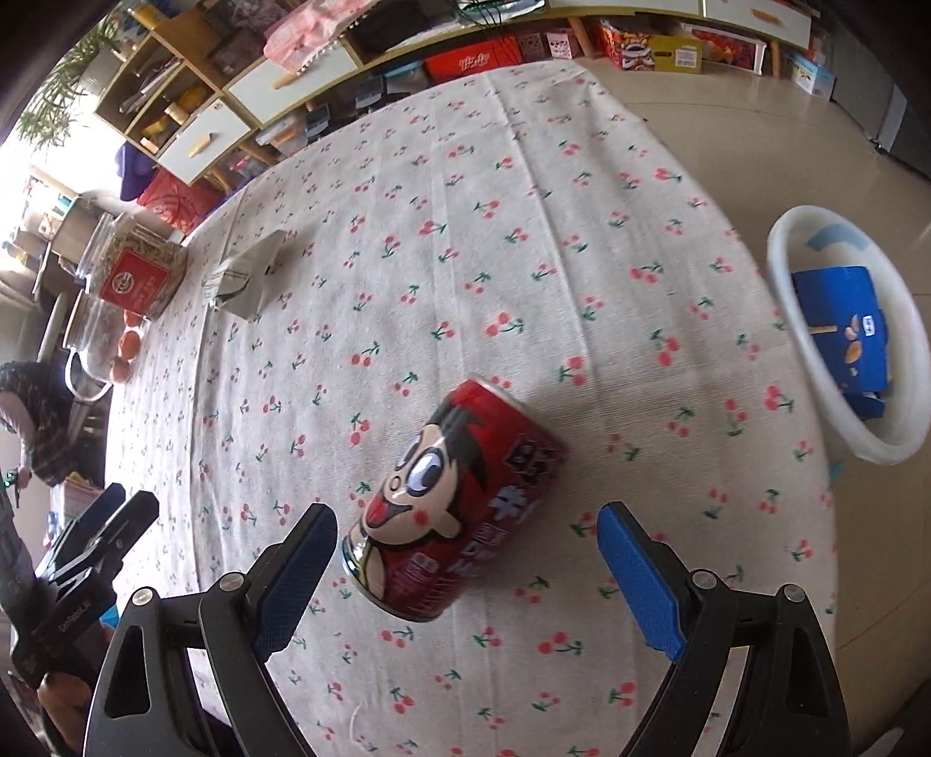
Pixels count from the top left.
From this photo, how wide is the red can (cm)? Number only.
4.6

How far is the red can near [450, 505] away from the tabletop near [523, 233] (cm)? Number only.
15.0

Which sits further from the lens, the red can or the tabletop?
tabletop

